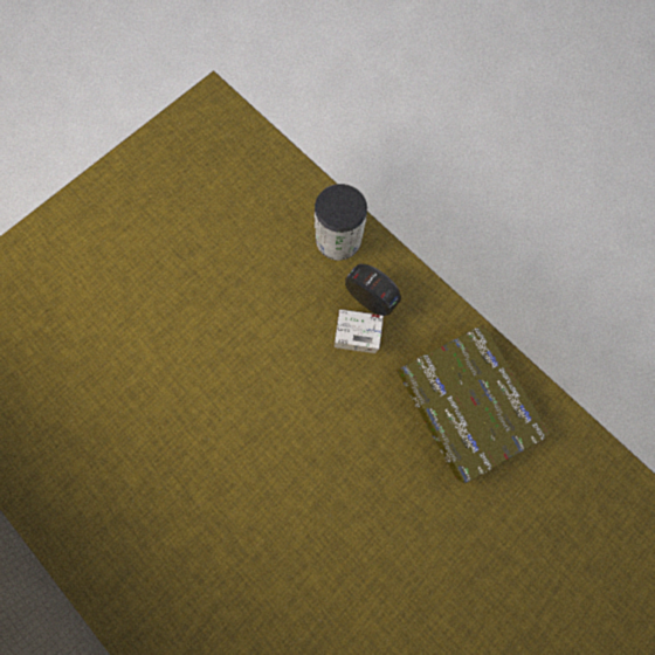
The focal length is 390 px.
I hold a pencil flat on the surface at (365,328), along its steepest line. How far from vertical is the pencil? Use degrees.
approx. 90 deg
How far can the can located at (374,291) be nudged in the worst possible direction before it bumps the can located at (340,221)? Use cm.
approx. 3.0 cm
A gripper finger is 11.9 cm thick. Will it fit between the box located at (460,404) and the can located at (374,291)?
no
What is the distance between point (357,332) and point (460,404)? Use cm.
approx. 17.8 cm
